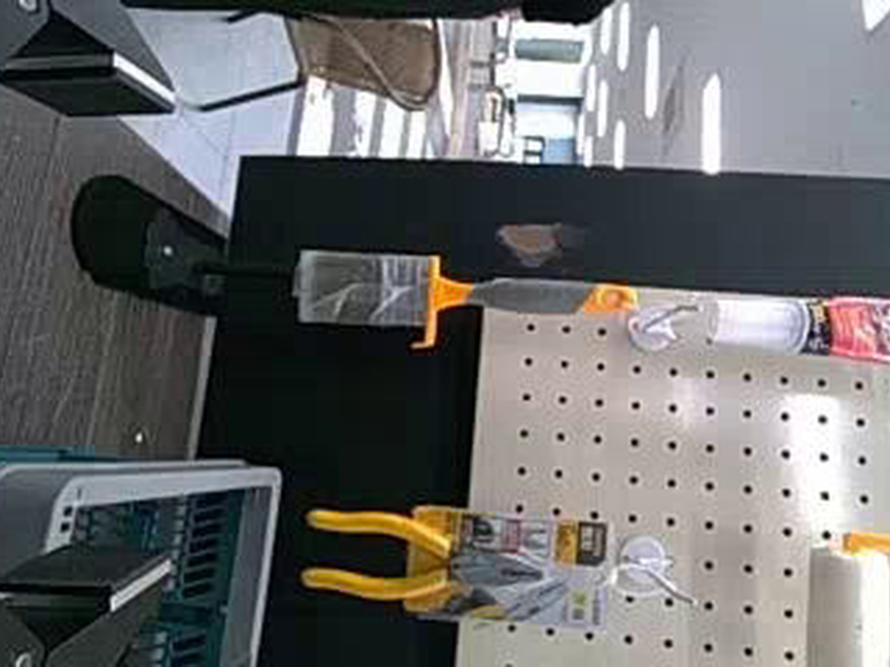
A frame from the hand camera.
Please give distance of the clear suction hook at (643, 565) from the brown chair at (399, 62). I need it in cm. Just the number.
162
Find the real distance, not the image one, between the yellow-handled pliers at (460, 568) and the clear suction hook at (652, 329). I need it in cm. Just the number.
24
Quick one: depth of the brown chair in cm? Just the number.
173
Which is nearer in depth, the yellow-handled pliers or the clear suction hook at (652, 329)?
yellow-handled pliers
